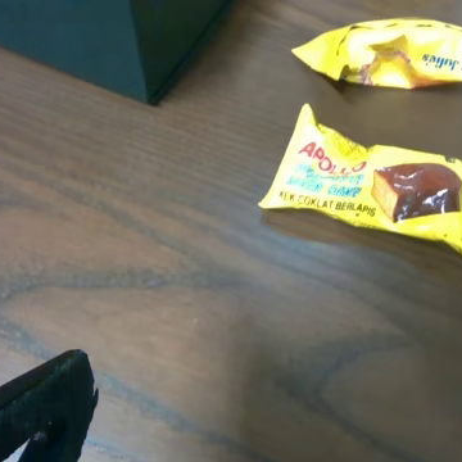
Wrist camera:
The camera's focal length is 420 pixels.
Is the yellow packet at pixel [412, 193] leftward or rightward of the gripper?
Right
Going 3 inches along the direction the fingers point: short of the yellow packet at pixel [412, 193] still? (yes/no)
Yes
